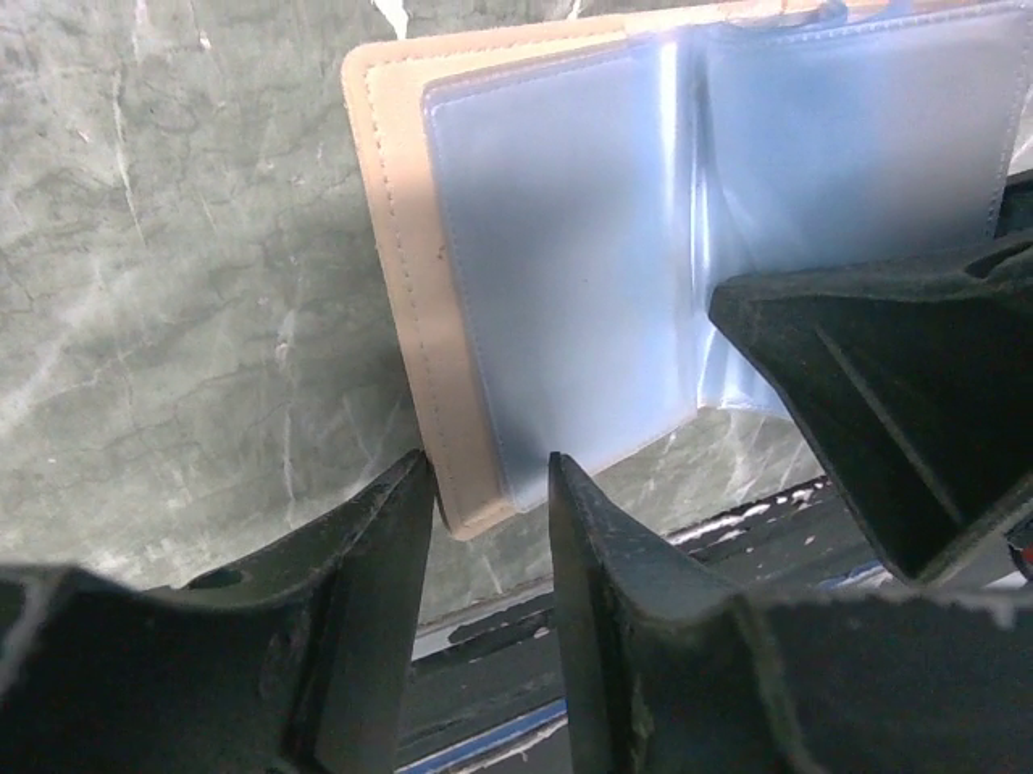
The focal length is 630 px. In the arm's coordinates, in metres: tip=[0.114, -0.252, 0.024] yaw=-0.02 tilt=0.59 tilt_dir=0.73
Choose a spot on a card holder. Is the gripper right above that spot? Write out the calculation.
Card holder: pixel (625, 176)
Where the gripper would land: (495, 442)
Error right in the picture ≈ 0.033 m
Error up in the picture ≈ 0.063 m
Picture right, in the arm's axes = (cos(yaw), sin(yaw)) = (cos(-0.02), sin(-0.02)) = (1.000, -0.020)
Picture up, in the arm's axes = (-sin(yaw), cos(yaw)) = (0.020, 1.000)
Move = error right × picture right + error up × picture up = 0.033 × (1.000, -0.020) + 0.063 × (0.020, 1.000) = (0.034, 0.062) m
New position = tip + move = (0.114, -0.252) + (0.034, 0.062) = (0.148, -0.190) m
Length of the move = √(0.034² + 0.062²) = 0.071 m
Lined up (within 0.02 m)? 0.071 ≥ 0.02, so no
